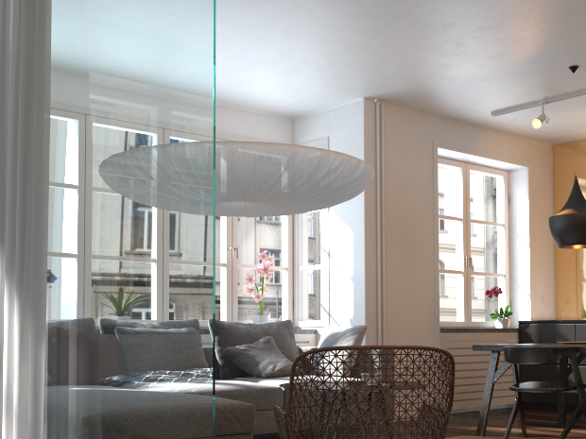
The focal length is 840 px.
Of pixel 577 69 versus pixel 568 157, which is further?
pixel 568 157

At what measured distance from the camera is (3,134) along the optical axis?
3.91 m

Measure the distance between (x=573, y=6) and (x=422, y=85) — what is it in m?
1.80

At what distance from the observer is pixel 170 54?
2.94 m

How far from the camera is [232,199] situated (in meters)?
4.27

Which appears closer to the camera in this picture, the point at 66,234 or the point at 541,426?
the point at 66,234

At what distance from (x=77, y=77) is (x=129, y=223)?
0.79 m

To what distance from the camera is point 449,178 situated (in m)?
54.1

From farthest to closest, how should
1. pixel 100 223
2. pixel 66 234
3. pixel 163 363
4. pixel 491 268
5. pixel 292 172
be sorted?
1. pixel 491 268
2. pixel 292 172
3. pixel 66 234
4. pixel 100 223
5. pixel 163 363

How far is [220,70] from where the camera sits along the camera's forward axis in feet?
21.5

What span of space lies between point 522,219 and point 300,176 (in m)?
5.22

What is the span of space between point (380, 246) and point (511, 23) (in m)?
2.31

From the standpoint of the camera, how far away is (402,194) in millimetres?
7446

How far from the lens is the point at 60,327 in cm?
347

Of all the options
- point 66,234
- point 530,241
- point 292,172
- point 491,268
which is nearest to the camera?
point 66,234

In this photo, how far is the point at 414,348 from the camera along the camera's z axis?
127 inches

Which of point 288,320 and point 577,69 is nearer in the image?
point 577,69

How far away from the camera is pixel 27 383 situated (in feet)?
10.9

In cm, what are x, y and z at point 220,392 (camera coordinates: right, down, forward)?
(-47, 111, 533)

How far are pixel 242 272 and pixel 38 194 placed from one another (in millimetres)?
52565

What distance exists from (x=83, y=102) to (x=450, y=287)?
1976 inches

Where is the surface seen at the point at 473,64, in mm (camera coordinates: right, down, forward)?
(1367, -1164, 6385)

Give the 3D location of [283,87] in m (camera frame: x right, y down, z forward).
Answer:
(-0.08, -1.08, 6.98)
